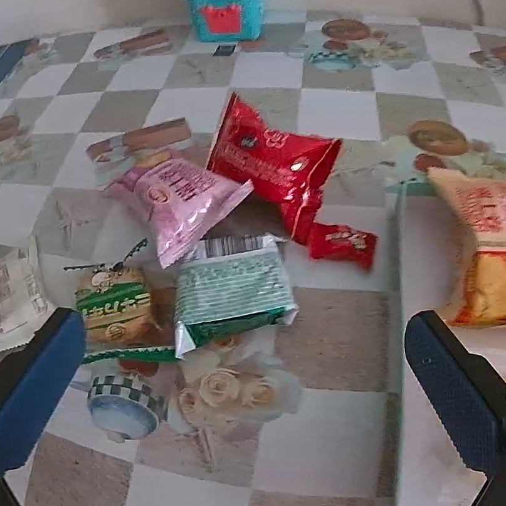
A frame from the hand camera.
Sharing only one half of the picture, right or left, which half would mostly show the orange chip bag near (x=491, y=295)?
right

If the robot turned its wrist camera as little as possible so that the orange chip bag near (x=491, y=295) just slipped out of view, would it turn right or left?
left

